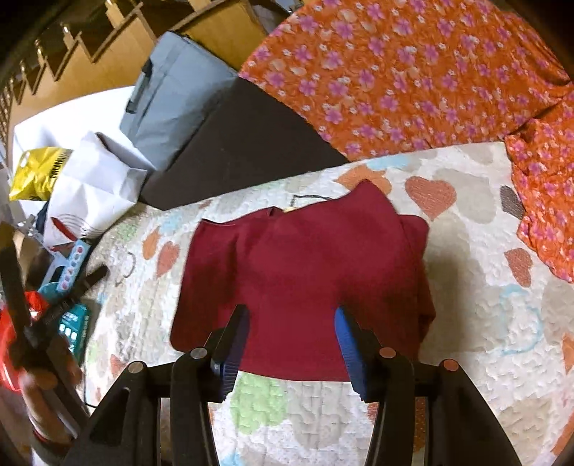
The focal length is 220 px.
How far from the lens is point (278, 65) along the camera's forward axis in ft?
0.923

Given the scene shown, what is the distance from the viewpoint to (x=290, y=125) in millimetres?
386

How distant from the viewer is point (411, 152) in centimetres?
36.6

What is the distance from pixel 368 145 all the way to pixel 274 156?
20.5cm

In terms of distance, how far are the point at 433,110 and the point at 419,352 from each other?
1.370ft

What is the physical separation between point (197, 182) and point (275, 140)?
0.843ft

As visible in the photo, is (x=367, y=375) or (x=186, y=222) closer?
(x=367, y=375)

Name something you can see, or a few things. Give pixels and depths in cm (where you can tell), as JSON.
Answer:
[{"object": "small dark red garment", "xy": [304, 272], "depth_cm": 29.0}, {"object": "orange flowered cloth", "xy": [412, 71]}]

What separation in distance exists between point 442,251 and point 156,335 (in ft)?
1.708

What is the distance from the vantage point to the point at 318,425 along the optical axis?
7.65 inches

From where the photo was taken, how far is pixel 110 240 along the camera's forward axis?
0.584 meters

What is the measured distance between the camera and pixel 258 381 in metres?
0.248

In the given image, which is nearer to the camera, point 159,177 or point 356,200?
point 356,200

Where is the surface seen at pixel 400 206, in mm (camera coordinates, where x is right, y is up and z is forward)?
(175, 75, 307)

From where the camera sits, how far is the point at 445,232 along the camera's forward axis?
0.837ft

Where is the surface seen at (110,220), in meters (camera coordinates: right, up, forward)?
(-0.615, 0.116, 0.575)

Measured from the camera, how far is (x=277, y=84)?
31.4 centimetres

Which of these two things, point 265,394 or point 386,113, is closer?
point 265,394
